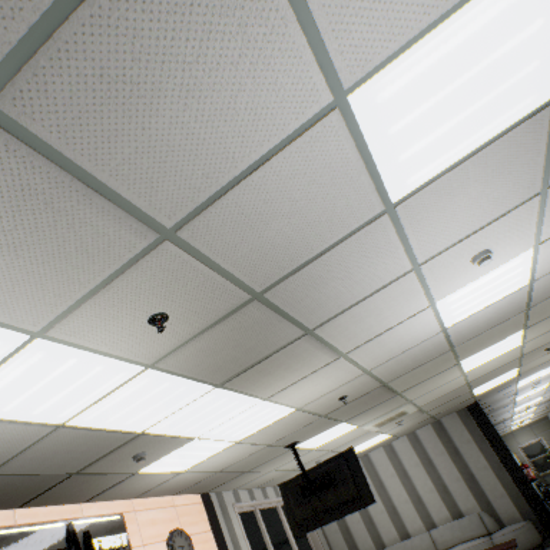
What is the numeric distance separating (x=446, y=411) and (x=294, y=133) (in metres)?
10.3

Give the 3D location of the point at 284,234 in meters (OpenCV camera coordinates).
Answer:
(0.04, -0.22, 2.73)

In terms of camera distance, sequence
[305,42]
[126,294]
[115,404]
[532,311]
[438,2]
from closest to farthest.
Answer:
[305,42], [438,2], [126,294], [115,404], [532,311]

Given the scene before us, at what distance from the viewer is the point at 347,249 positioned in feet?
10.4

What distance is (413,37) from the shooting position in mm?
2082

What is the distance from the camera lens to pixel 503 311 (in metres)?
5.82

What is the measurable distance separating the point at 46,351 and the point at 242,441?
4.04 metres

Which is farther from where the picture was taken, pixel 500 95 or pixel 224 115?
pixel 500 95

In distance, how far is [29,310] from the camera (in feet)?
7.56

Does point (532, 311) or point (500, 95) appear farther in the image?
point (532, 311)

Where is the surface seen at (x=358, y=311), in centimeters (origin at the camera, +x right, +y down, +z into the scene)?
(71, 34, 407)

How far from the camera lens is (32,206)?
1.85 metres

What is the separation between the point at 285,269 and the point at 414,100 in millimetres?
1190

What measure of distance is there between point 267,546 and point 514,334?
6483 mm

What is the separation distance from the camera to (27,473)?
401 centimetres

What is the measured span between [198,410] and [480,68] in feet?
11.7

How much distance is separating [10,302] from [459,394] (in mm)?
9246

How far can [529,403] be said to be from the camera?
1649 cm

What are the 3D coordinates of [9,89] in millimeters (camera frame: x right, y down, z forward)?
(-864, -590, 1496)

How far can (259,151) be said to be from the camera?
2165 mm

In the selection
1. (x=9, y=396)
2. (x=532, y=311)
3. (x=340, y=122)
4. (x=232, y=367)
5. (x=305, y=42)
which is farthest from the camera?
(x=532, y=311)

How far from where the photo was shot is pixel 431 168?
2.84 meters

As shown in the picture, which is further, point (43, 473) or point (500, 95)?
point (43, 473)
